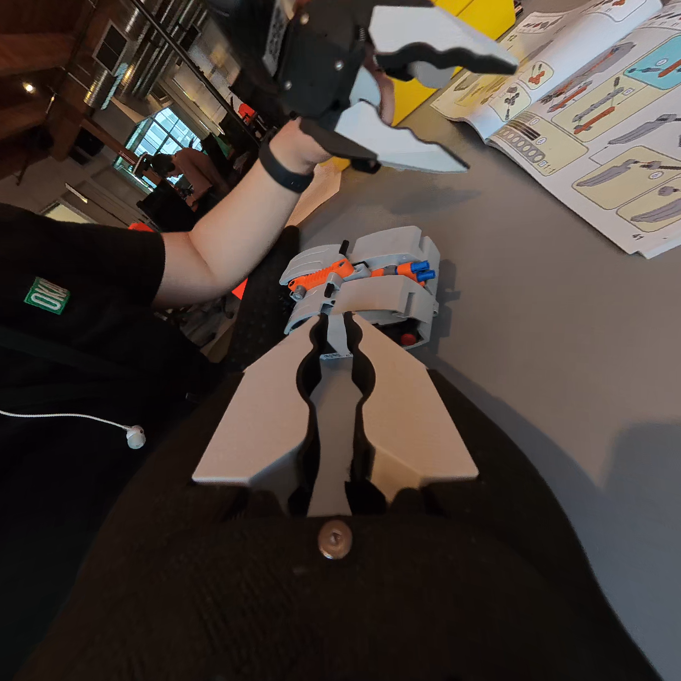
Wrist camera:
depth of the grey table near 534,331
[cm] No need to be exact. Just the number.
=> 15
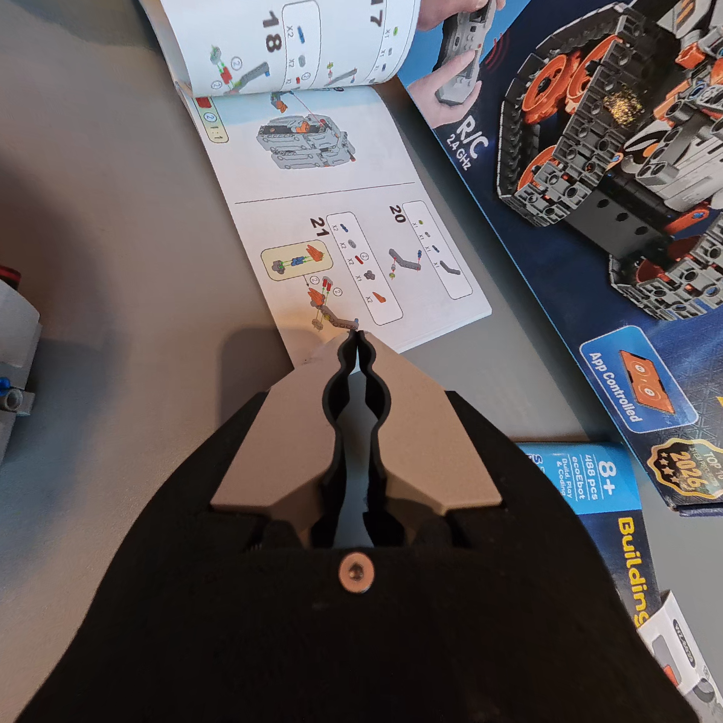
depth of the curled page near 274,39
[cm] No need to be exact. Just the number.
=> 15
